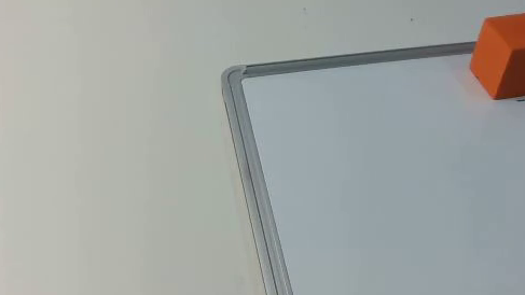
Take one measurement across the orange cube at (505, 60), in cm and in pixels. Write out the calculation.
Physical size ≈ 6.7 cm
Opposite edges: (505, 16), (505, 97)
Size in pixels = 97 − 16 = 81 px
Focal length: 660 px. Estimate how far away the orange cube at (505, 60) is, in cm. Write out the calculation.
Depth = focal length × physical size ÷ size in pixels = 660 × 6.7 ÷ 81 = 54.6 cm
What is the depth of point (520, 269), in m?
0.453
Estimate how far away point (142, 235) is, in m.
0.490
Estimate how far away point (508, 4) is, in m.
0.679
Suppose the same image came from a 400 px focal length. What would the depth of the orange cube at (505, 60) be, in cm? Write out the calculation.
Depth = focal length × physical size ÷ size in pixels = 400 × 6.7 ÷ 81 = 33.1 cm
